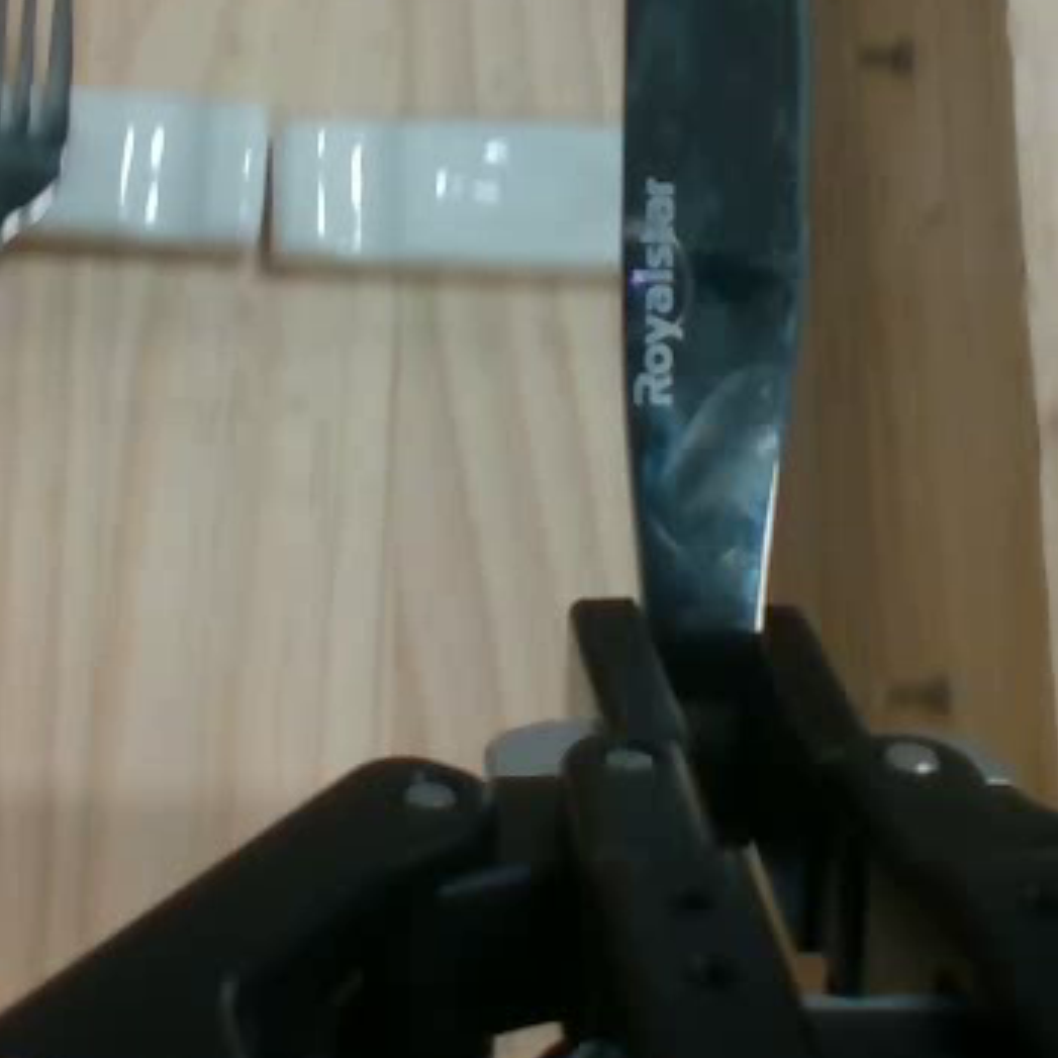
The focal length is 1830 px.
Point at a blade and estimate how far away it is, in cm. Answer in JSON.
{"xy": [719, 25], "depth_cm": 17.4}
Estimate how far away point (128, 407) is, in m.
0.408
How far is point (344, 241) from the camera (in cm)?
41.3
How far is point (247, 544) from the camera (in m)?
0.402
